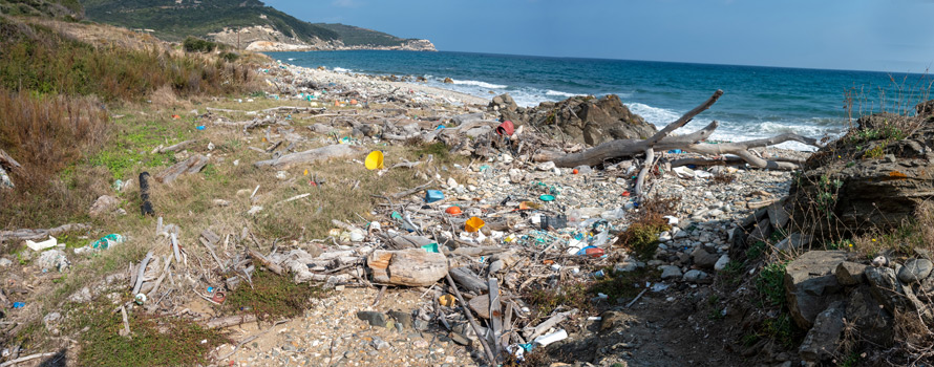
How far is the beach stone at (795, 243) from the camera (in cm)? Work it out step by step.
Opposite edges: (777, 250), (808, 235)
Physical span ≈ 29.8 cm
Span in pixels = √((808 - 777)² + (250 - 235)²) = 34 px
Focal length ≈ 460 px
Distance = focal length · physical span / span in pixels = 460 · 29.8 / 34 = 403.2 cm
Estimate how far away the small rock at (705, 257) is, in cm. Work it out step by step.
Opposite edges: (691, 251), (715, 264)
Physical span ≈ 27.8 cm
Span in pixels = √((715 - 691)² + (264 - 251)²) = 27 px
Distance = focal length · physical span / span in pixels = 460 · 27.8 / 27 = 473.6 cm
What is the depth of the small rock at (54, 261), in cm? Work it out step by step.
Opposite edges: (35, 262), (70, 261)
Physical span ≈ 35.8 cm
Span in pixels = √((70 - 35)² + (262 - 261)²) = 35 px
Distance = focal length · physical span / span in pixels = 460 · 35.8 / 35 = 470.5 cm
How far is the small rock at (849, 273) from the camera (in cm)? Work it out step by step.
Opposite edges: (835, 273), (864, 273)
Physical span ≈ 18.2 cm
Span in pixels = 864 - 835 = 29 px
Distance = focal length · physical span / span in pixels = 460 · 18.2 / 29 = 288.7 cm
